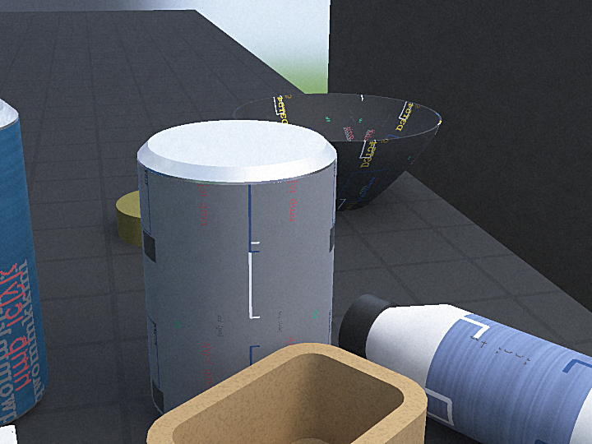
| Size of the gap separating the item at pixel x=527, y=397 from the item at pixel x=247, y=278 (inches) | 0.2 |
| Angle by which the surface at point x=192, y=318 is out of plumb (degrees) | 0 |
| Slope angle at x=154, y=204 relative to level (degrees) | 90 |
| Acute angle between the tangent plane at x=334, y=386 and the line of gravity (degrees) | 0 |
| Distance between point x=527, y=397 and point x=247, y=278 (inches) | 4.1 |
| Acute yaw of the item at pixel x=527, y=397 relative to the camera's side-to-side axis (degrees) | 43 |
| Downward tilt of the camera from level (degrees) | 21 |
